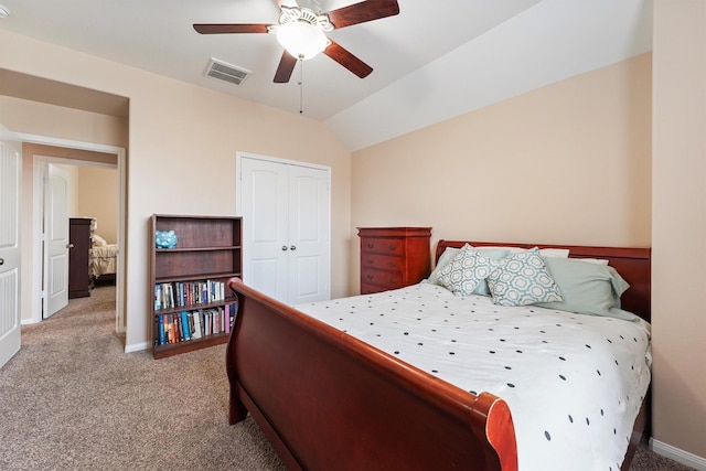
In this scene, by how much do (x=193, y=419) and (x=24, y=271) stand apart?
3301 millimetres

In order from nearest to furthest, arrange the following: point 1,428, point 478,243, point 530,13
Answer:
1. point 1,428
2. point 530,13
3. point 478,243

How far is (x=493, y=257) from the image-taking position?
2.26 m

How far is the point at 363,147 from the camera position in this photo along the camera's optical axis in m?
4.19

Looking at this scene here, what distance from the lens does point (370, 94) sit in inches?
130

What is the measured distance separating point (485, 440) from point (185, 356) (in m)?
2.94

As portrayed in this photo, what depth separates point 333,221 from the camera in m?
4.30

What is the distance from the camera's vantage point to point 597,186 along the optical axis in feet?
6.99

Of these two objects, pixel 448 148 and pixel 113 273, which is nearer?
pixel 448 148

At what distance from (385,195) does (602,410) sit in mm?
3105

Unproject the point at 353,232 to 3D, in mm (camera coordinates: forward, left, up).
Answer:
(4469, -8, 50)

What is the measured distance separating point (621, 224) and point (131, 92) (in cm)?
419

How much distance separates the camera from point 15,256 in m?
2.69

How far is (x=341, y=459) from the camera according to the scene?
37.5 inches

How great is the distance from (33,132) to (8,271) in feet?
4.34

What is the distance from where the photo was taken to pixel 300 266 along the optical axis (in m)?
3.96

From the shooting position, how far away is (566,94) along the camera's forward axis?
2279 mm

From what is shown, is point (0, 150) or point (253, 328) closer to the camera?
point (253, 328)

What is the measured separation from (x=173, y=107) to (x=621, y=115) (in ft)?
12.5

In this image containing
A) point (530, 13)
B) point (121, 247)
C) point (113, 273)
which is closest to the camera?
point (530, 13)

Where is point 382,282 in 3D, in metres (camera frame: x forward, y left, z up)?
(3.16, -0.31, -0.51)

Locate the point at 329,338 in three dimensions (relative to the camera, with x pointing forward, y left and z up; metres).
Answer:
(0.94, 0.08, -0.33)

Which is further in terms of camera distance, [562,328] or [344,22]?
[344,22]
